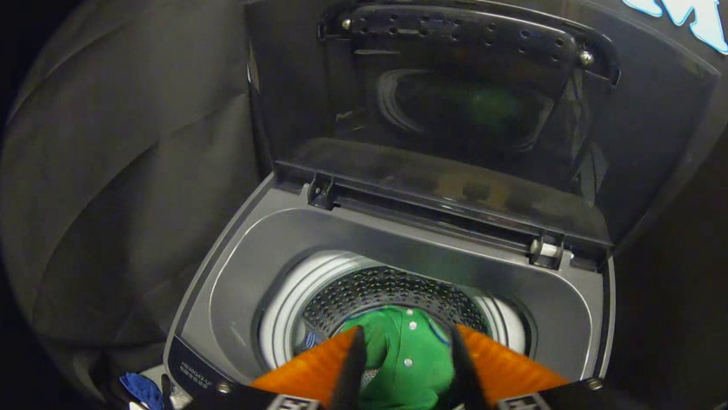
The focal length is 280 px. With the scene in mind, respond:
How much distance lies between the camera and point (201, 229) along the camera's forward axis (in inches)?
25.16

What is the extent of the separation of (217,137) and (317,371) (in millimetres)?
652

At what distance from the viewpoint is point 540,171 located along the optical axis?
0.19m

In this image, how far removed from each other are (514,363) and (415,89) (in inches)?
8.01

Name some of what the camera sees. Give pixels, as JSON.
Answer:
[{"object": "top-loading washing machine", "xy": [224, 305]}, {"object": "perforated drum", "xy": [390, 290]}, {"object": "green garment", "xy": [407, 375]}]

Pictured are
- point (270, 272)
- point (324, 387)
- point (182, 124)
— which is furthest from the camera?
point (182, 124)

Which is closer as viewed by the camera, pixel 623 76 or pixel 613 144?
pixel 623 76

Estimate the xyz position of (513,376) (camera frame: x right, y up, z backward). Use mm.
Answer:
(52, -74, -77)

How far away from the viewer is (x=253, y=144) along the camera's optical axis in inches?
27.08

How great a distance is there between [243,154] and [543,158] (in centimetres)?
67.3

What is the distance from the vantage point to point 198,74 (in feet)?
1.57

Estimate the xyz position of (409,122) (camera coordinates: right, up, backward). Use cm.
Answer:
(3.4, 7.6, -21.7)

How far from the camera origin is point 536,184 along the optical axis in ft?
0.65

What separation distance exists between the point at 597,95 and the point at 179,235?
777 mm

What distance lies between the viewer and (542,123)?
0.16 metres

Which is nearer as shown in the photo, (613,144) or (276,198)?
(613,144)

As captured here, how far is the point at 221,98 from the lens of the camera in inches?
21.92

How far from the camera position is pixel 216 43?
0.46m
